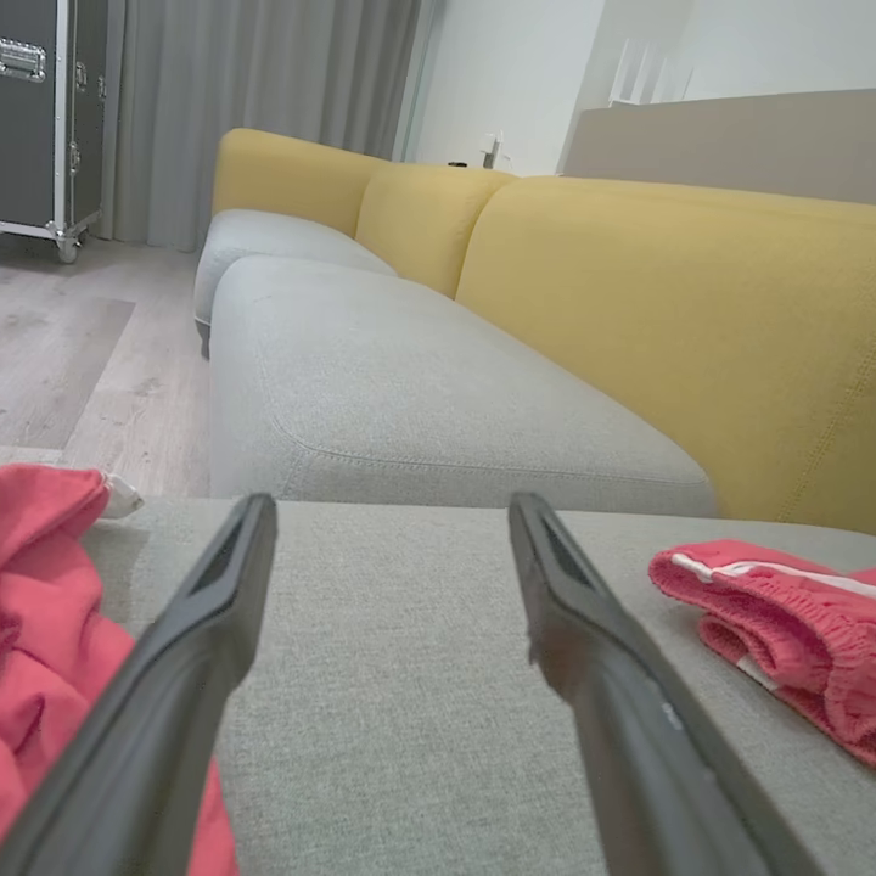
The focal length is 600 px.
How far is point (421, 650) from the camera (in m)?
0.251
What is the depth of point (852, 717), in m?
0.246
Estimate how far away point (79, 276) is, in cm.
218.9
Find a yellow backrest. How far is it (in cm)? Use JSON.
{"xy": [807, 330], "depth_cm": 67.0}
